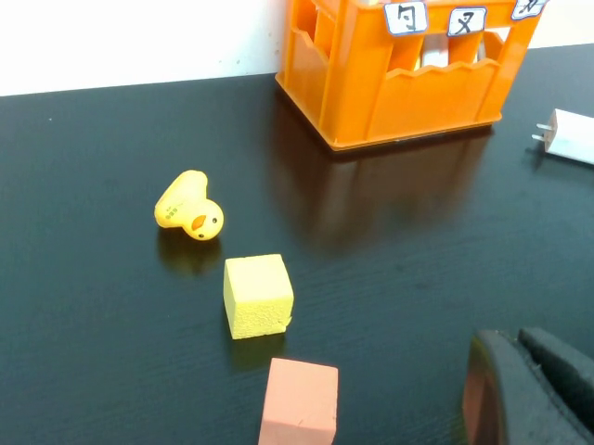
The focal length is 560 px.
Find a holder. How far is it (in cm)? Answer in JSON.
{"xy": [408, 93], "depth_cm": 49.5}
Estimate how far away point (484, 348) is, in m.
0.10
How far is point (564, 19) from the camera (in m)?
0.74
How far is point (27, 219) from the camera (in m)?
0.40
